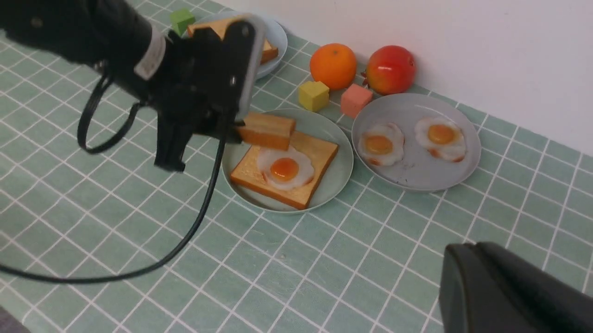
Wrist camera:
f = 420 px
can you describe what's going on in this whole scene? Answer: a black gripper reaches over a white surface with a dark grid pattern, close to a slice of bread on a plate. there are plates with bread and fried eggs, plus some round fruit-like items and small coloured blocks. the wall behind is plain and pale.
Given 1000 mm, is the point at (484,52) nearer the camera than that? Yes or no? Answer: yes
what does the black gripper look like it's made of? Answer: it looks like it's mostly made of black plastic.
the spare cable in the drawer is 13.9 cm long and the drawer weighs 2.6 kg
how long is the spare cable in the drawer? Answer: the spare cable is 13.9 cm long.
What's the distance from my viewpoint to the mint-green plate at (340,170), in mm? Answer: 594 mm
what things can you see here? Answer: there are three plates, some bread slices, fried eggs, an orange ball-like fruit, a round red item, a few small coloured blocks and a black gripper with a cable.
